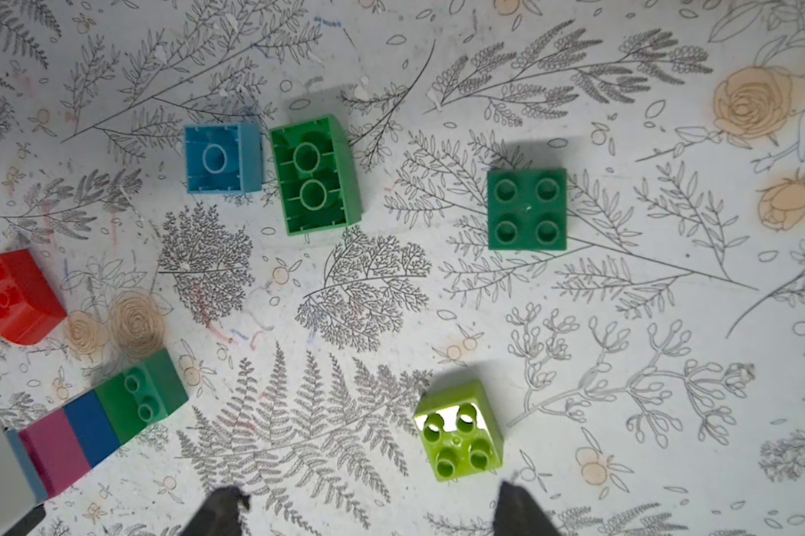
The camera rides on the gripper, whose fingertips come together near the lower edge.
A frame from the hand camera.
* **sensor-to-lime brick at pixel 458,429 distance:** 0.229 m
* **the lime brick at pixel 458,429 left or right of hand:** Right
